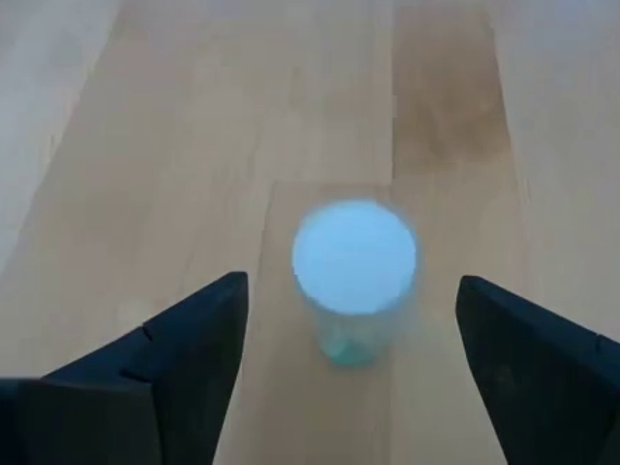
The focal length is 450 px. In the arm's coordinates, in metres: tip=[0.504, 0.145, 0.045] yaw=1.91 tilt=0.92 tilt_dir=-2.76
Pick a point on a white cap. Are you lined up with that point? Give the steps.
White cap: at (354, 259)
Going straight down, the gripper lands at: (355, 295)
Gap right in the picture ≈ -0.001 m
Gap up in the picture ≈ 0.001 m
Picture right, in the arm's axes = (cos(yaw), sin(yaw)) = (cos(1.91), sin(1.91)) = (-0.333, 0.943)
Picture up, in the arm's axes = (-sin(yaw), cos(yaw)) = (-0.943, -0.333)
Move = gap right × picture right + gap up × picture up = -0.001 × (-0.333, 0.943) + 0.001 × (-0.943, -0.333) = (-0.001, -0.001) m
Goal = tip + move = (0.504, 0.145) + (-0.001, -0.001) = (0.503, 0.144) m
Distance to move = √((-0.001)² + (-0.001)²) = 0.001 m
Lined up (within 0.02 m)? 0.001 < 0.02, so yes
